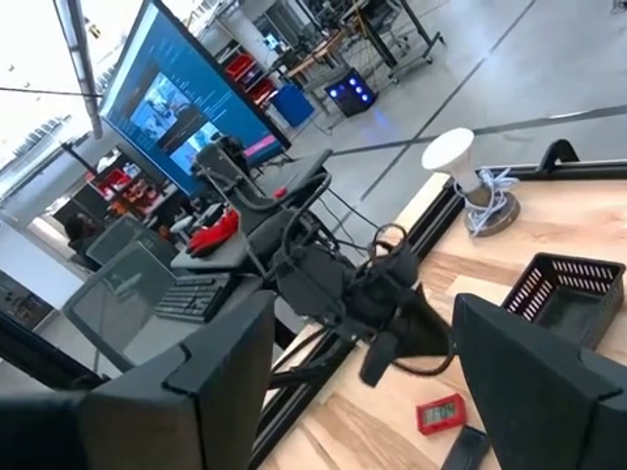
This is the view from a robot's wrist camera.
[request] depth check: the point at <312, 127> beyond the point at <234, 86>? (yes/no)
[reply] yes
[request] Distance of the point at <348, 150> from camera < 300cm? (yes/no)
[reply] no
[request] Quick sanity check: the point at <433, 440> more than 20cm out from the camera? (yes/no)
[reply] yes
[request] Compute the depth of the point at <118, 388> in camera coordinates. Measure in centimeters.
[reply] 6cm
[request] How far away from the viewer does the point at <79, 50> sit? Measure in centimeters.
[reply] 356cm
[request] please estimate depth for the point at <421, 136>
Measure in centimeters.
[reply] 361cm
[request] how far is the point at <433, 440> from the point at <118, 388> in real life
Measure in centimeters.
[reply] 55cm
